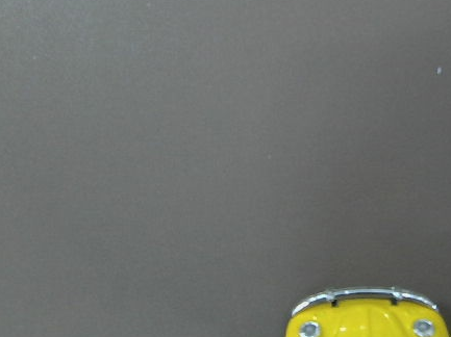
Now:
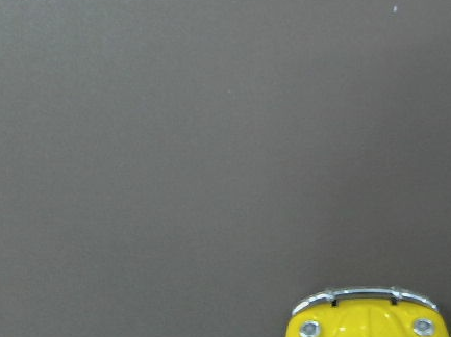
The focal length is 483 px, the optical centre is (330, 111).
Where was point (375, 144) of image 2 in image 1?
[418, 210]
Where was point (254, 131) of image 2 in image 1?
[294, 197]
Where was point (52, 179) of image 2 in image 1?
[89, 245]
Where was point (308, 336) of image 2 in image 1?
moved
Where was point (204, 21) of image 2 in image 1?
[242, 81]
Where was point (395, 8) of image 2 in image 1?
[438, 69]
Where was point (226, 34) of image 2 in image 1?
[265, 96]
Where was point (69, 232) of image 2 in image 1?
[107, 300]
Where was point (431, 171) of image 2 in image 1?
out of view
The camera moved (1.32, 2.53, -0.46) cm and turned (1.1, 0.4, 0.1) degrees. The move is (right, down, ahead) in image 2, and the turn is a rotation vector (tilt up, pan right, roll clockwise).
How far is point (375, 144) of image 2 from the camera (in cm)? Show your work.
In image 1: (418, 210)
Lens distortion: small
With the camera's turn undone = (418, 210) rotated by (-1.1, -0.4, -0.1) degrees = (415, 219)
Parallax in y = 219 − 144 = 75 px
Pixels from centre = 219 − 111 = 108 px
Depth = (focal length × move down − pixels from centre × move ahead) / parallax = (483 × 2.53 − 108 × (-0.46)) / 75 = (1221.99 − (-49.68)) / 75 = 1271.67 / 75 = 17.0 cm
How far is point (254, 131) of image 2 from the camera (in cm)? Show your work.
In image 1: (294, 197)
Lens distortion: small
With the camera's turn undone = (294, 197) rotated by (-1.1, -0.4, -0.1) degrees = (291, 207)
Parallax in y = 207 − 131 = 76 px
Pixels from centre = 207 − 111 = 96 px
Depth = (focal length × move down − pixels from centre × move ahead) / parallax = (483 × 2.53 − 96 × (-0.46)) / 76 = (1221.99 − (-44.16)) / 76 = 1266.15 / 76 = 16.7 cm
